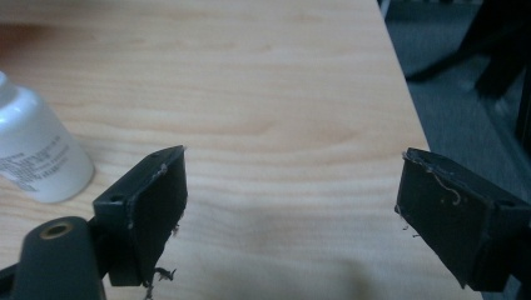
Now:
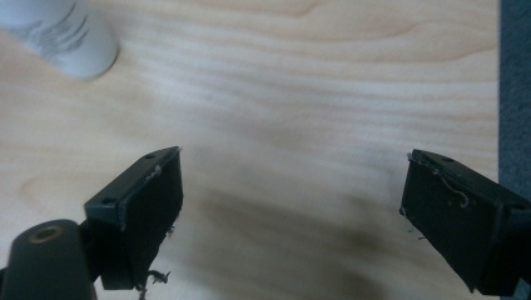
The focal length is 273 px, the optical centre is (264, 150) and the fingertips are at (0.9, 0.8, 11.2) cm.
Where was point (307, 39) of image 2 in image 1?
[266, 151]
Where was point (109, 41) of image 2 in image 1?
[86, 168]
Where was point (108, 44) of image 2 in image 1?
[84, 170]
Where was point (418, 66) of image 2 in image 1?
[366, 164]
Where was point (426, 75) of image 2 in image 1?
[374, 170]
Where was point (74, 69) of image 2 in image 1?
[45, 194]
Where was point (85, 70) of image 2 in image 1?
[57, 194]
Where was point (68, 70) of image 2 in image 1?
[38, 196]
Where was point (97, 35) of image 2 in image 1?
[75, 163]
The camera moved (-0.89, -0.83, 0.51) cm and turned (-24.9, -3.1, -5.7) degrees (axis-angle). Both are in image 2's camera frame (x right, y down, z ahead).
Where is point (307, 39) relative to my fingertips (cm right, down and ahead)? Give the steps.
In image 1: (266, 151)
Lens distortion: small
With the camera's turn undone = (266, 151) rotated by (24.9, 3.1, 5.7) degrees = (288, 26)
Shift in x = 288 - 307 = -19 px
Pixels from centre = 288 - 264 = 24 px
Depth = (focal length * move right - pixels from centre * move ahead) / shift = (273 * (-0.89) - 24 * 0.51) / (-19) = (-242.97 - 12.24) / (-19) = -255.21 / (-19) = 13.4 cm
Right of the camera = (x - centre x) * depth / focal length = (307 - 264) * 13.4 / 273 = 2.1 cm
Down from the camera = (y - centre y) * depth / focal length = (39 - 150) * 13.4 / 273 = -5.4 cm
From the fingertips = (right, down, depth) - fingertips = (2.1, -5.4, 13.4) - (0.9, 0.8, 11.2) = (1.2, -6.2, 2.2) cm
If I closed now, would that point be between the fingertips? no
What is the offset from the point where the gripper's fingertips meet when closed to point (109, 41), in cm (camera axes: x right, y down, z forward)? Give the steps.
In image 1: (86, 168)
Lens distortion: small, but the point shifts too little to triangulate reliably
Depth by eye ≈ 12.6 cm
Right of the camera = (x - centre x) * depth / focal length = (109 - 264) * 12.6 / 273 = -7.2 cm
Down from the camera = (y - centre y) * depth / focal length = (41 - 150) * 12.6 / 273 = -5.0 cm
From the fingertips = (right, down, depth) - fingertips = (-7.2, -5.0, 12.6) - (0.9, 0.8, 11.2) = (-8.1, -5.8, 1.4) cm
If I closed now, would that point be between the fingertips? no
